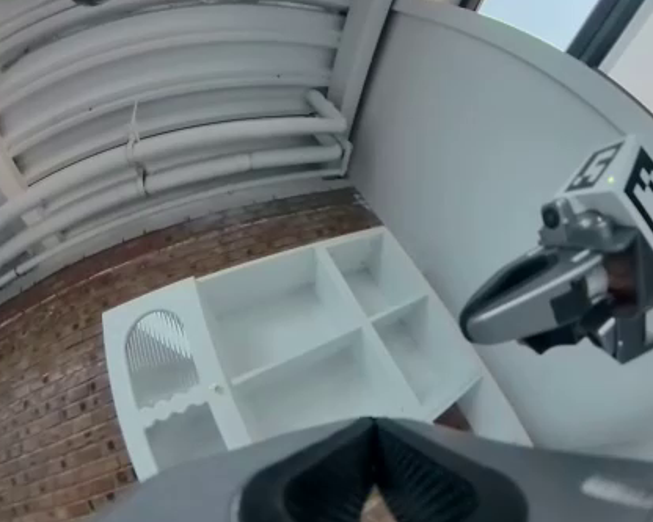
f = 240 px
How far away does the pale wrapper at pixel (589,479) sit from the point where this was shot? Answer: I'd need a view that shows the pale wrapper, and this one doesn't.
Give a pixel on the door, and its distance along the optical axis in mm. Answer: (167,384), 505 millimetres
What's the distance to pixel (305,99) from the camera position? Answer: The depth is 1394 millimetres.
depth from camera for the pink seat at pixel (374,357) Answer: I don't see the pink seat anywhere in the frame.
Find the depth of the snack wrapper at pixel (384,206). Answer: I'd need a view that shows the snack wrapper, and this one doesn't.
